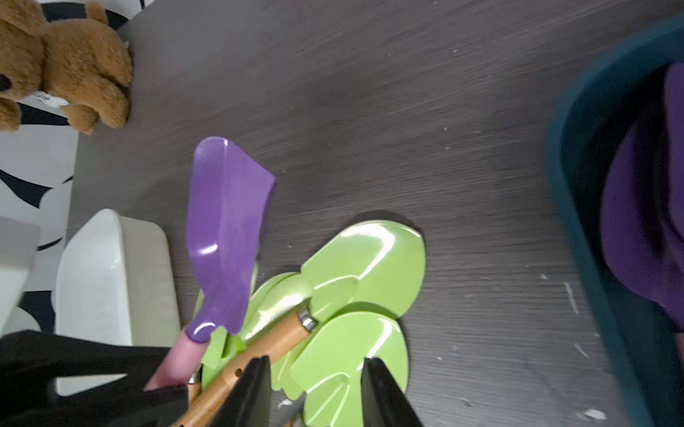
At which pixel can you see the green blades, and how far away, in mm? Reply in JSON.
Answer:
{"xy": [353, 367], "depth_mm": 232}

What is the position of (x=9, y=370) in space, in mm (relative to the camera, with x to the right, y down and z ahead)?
(-152, 67, 129)

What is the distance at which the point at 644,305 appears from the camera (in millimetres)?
164

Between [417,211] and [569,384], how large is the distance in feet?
0.41

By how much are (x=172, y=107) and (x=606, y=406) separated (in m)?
0.51

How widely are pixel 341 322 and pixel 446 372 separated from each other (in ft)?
0.25

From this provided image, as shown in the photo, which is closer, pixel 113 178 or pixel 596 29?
pixel 596 29

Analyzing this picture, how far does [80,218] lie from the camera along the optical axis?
1.668ft

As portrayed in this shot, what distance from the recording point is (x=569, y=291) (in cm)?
18.4

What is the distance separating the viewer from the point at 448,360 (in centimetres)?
21.0

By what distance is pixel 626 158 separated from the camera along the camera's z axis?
6.16 inches

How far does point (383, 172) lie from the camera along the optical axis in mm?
246

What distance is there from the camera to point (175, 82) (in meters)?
0.41

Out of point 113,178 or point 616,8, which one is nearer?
point 616,8

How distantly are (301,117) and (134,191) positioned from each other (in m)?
0.31

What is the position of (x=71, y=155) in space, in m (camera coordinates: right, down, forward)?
(-0.576, -0.116, 0.596)

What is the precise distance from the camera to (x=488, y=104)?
0.21 metres

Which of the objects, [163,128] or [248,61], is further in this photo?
[163,128]
